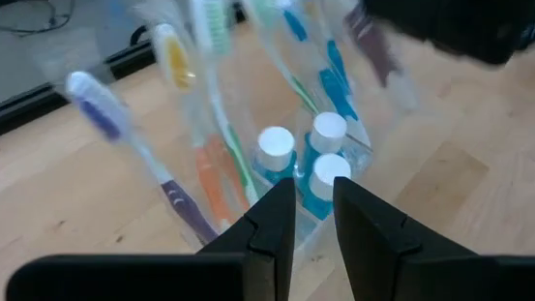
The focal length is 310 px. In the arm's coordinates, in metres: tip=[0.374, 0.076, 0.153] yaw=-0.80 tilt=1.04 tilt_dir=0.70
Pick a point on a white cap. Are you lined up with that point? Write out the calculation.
White cap: pixel (275, 140)
Spot straight below the gripper: (272, 294)
Error right in the image: about -0.009 m
Error up in the image: about 0.068 m
Image right, in the arm's axes = (cos(yaw), sin(yaw)) = (cos(-0.80), sin(-0.80)) = (0.697, -0.717)
Image up, in the arm's axes = (-sin(yaw), cos(yaw)) = (0.717, 0.697)
Move = error right * image right + error up * image up = -0.009 * (0.697, -0.717) + 0.068 * (0.717, 0.697) = (0.042, 0.054) m
New position = tip + move = (0.374, 0.076) + (0.042, 0.054) = (0.416, 0.130) m
Length of the move = sqrt(0.042^2 + 0.054^2) = 0.068 m
Lined up (within 0.02 m)? 0.068 >= 0.02, so no
